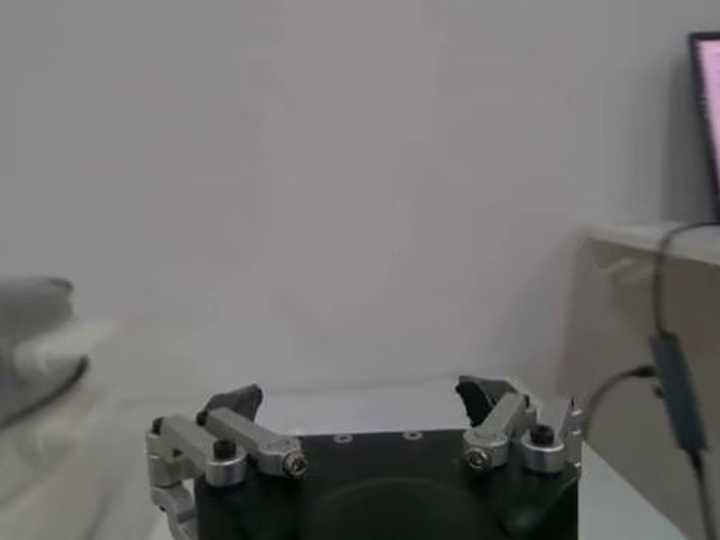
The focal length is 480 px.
In this image, the depth of the spot at (537, 176) is roughly 74 centimetres.
Ranking the spot at (349, 141) and the spot at (276, 511) by depth, the farther comes out as the spot at (349, 141).
A string stretched from the spot at (349, 141) to the spot at (537, 176) would measure 29 centimetres.
The distance between the lens and the spot at (201, 109) is 65 centimetres.
The spot at (417, 150) appears at a camera distance of 71 centimetres.
The z-distance from the camera to the spot at (9, 113) is 61 centimetres.
